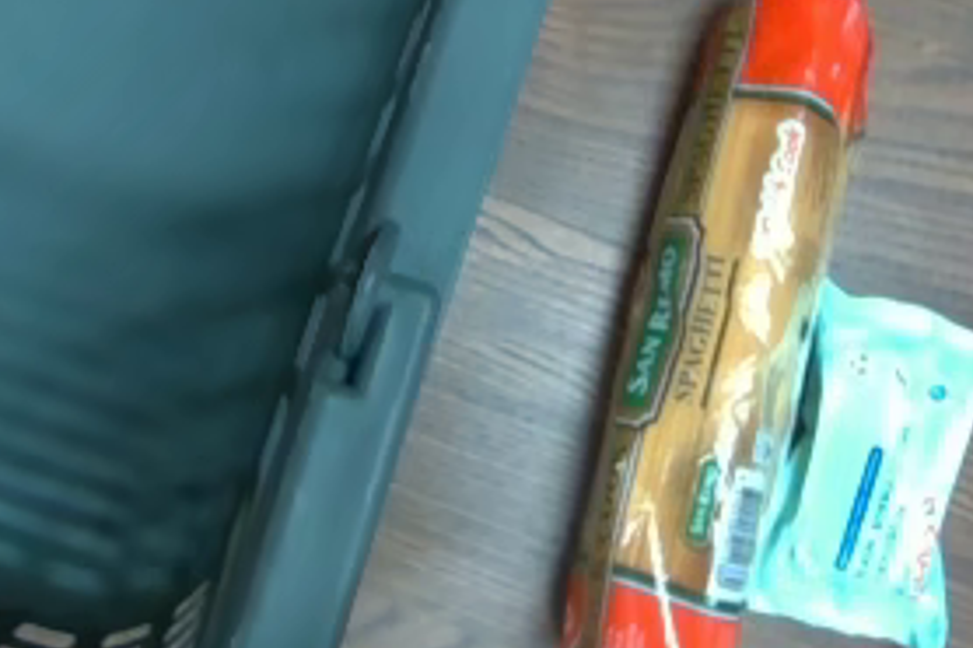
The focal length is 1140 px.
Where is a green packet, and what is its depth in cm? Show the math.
Pixel: (904, 376)
Edges: (840, 630), (928, 309)
Size in the image = sqrt((928 - 840)^2 + (630 - 309)^2) = 333 px
True size: about 12.3 cm
Depth = focal length * true size / size in the image = 1140 * 12.3 / 333 = 42.1 cm
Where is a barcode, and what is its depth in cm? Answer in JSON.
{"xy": [743, 537], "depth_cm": 38.8}
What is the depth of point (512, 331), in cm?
45.0
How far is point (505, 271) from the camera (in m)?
0.453
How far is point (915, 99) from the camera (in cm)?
47.3
